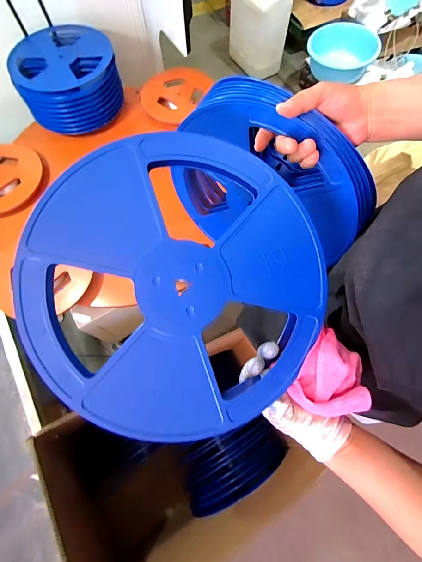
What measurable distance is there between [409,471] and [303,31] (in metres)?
2.16

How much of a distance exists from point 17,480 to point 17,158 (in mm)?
913

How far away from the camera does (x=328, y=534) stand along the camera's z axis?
1.09 metres

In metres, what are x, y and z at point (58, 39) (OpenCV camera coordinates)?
(-0.496, -0.787, 0.942)

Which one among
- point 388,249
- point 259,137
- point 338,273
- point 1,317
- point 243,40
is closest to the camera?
point 388,249

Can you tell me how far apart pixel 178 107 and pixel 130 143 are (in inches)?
32.58

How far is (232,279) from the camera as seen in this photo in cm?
32.2

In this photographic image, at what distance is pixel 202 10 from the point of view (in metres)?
1.83

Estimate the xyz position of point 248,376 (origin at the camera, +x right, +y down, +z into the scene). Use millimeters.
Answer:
(45, 112, 340)

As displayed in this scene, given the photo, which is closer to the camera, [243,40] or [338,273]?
[338,273]

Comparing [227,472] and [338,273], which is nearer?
[338,273]

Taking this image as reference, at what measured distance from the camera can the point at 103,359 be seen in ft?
3.92

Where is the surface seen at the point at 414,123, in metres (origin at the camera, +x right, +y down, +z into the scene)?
(0.230, -0.177, 0.323)

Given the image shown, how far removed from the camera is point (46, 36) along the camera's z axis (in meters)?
0.93

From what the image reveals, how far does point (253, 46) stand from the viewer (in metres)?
1.55

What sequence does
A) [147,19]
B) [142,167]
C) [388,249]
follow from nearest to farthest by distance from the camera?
[388,249], [142,167], [147,19]

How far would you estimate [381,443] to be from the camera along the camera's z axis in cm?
33.0

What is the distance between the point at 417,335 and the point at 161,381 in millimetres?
244

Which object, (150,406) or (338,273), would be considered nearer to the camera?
(150,406)

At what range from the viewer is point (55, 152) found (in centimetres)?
97.7

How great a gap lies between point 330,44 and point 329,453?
1811 mm

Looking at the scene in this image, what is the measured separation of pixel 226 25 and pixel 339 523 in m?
2.78

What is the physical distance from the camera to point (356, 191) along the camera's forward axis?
1.267ft
